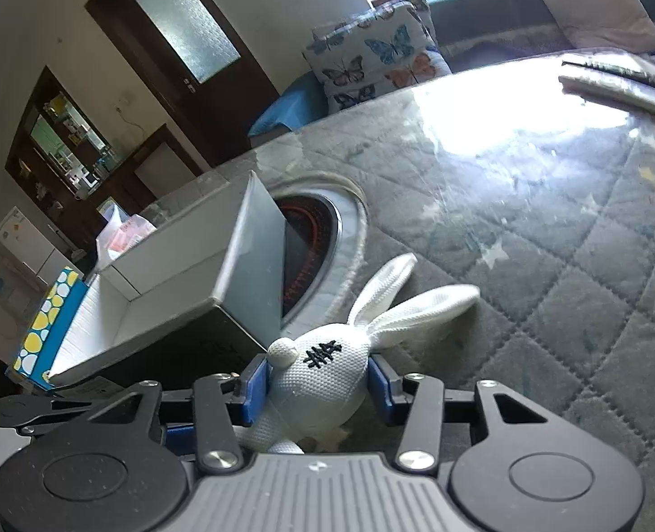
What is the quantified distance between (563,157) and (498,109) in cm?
13.0

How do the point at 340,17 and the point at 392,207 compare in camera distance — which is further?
the point at 340,17

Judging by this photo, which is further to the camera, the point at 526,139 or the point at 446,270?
the point at 526,139

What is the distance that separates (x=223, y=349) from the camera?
0.215 meters

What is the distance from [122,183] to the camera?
6.531ft

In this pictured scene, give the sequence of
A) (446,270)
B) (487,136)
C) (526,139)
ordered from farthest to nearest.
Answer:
(487,136) > (526,139) > (446,270)

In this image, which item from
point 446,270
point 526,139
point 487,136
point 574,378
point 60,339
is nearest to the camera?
point 574,378

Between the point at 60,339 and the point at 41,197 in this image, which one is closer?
the point at 60,339

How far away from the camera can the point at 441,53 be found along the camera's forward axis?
4.342 feet

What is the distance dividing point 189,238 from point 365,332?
0.981 ft

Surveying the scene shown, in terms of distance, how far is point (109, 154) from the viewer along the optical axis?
2296mm

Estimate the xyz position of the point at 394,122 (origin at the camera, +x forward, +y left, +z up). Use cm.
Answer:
(40.8, -8.9, 18.9)

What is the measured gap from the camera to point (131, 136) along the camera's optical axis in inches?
92.20

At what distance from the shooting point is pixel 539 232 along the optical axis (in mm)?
193

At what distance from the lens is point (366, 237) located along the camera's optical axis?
278mm

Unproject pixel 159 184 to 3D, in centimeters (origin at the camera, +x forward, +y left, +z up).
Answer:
(269.3, 151.0, 75.8)

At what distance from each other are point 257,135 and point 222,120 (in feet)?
4.369

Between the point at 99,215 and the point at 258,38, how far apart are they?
2796 mm

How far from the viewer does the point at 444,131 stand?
1.103ft

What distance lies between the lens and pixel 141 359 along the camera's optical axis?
0.693ft

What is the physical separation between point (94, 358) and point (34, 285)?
447.4 cm

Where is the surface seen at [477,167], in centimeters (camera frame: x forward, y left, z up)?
(26.8, -13.4, 8.9)

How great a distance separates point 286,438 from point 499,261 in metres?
0.165
